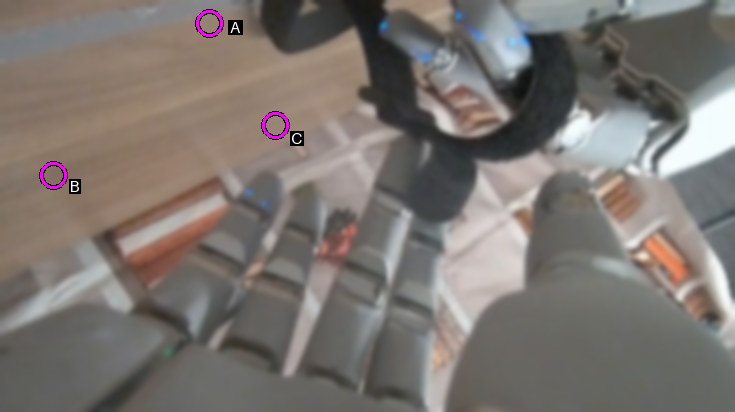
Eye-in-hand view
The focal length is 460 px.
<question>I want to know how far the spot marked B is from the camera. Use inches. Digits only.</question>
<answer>13.5</answer>
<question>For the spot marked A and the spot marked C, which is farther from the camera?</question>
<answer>spot marked C</answer>
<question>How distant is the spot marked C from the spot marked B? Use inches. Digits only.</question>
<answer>10.1</answer>
